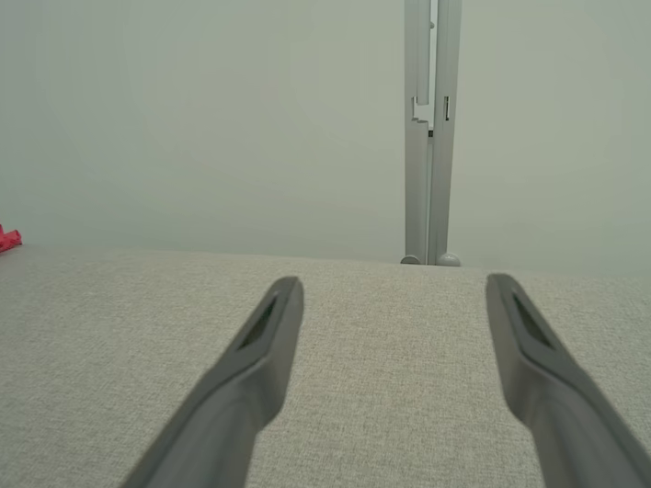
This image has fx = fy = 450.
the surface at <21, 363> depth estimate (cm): 36
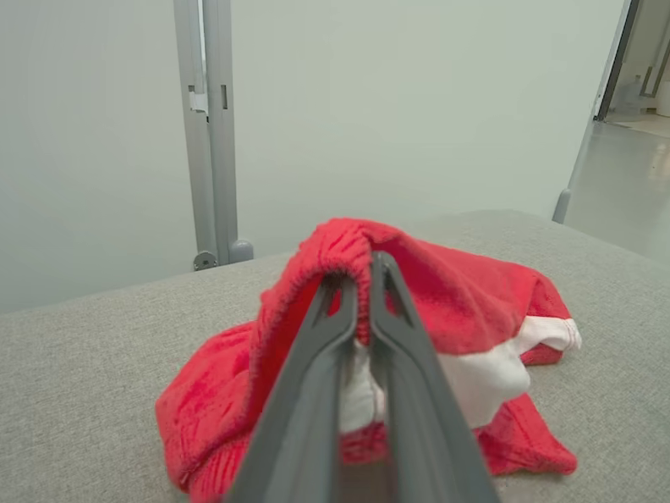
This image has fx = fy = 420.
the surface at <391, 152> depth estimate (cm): 81
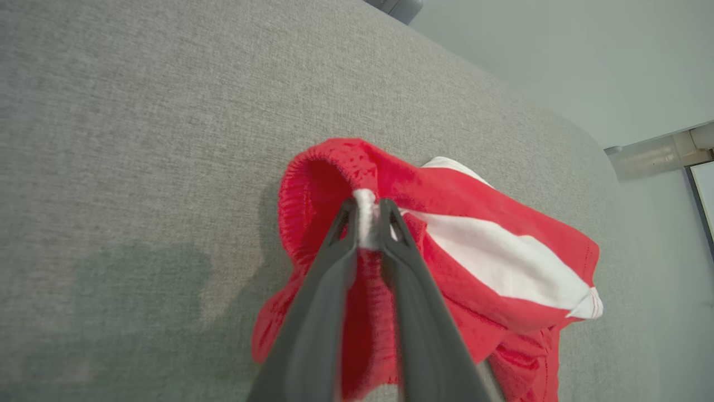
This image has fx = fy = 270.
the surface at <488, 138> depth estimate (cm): 25
